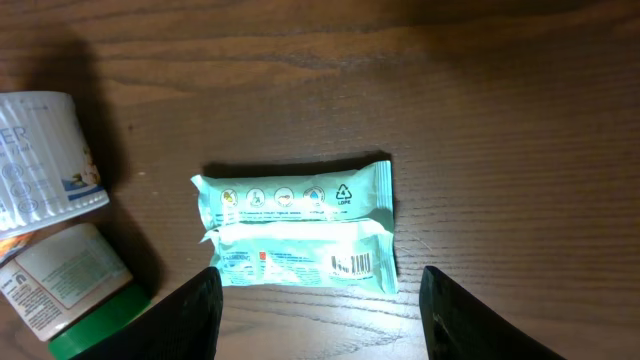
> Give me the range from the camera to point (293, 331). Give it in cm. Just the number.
24.6
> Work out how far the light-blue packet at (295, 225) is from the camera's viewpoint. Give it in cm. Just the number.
20.3
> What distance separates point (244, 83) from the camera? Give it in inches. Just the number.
8.3
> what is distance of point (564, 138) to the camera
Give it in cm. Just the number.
17.4
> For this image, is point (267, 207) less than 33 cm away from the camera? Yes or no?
yes
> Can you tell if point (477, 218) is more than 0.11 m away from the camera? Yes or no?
yes
